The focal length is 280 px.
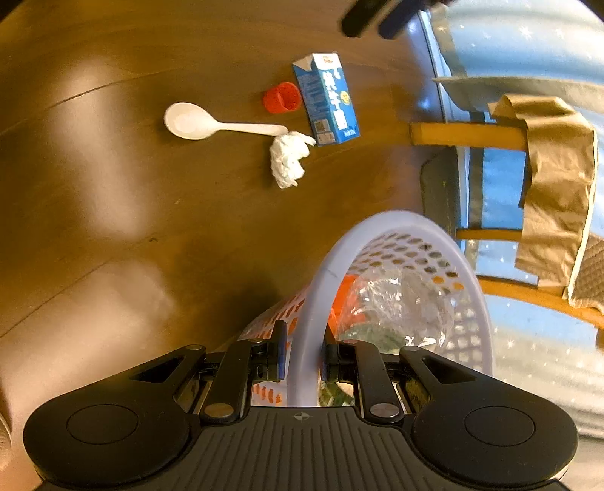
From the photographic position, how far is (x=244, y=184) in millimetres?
279

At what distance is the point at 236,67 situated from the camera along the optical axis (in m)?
0.24

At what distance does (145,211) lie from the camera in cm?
21.0

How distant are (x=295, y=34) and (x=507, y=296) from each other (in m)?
0.68

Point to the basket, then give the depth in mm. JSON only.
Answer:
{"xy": [321, 280], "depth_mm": 123}

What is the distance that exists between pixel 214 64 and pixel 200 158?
10.2cm

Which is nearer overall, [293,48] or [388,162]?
[293,48]

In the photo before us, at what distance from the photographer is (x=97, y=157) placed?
0.554 feet

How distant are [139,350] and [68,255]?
0.354ft

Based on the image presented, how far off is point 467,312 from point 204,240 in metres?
0.25

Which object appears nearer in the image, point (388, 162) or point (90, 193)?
point (90, 193)

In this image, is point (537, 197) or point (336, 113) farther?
point (537, 197)

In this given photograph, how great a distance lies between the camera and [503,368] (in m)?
0.90

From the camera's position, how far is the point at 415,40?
54.7 cm

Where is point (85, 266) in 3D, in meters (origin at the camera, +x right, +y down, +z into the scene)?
(-0.173, 0.003, 0.177)

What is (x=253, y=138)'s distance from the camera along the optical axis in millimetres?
275

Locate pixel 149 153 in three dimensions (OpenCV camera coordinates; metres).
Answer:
(-0.129, -0.092, 0.201)

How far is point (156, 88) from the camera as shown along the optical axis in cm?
18.9
